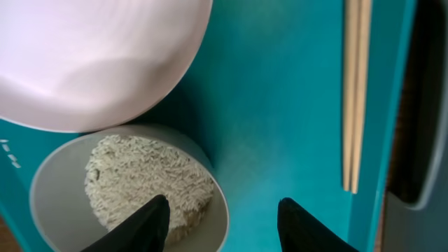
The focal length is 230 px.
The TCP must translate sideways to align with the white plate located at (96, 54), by 83mm left.
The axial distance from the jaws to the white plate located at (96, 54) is 82mm.
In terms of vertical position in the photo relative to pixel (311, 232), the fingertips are further up.
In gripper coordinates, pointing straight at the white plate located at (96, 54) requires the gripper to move up.
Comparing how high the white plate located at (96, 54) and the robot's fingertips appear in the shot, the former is higher.
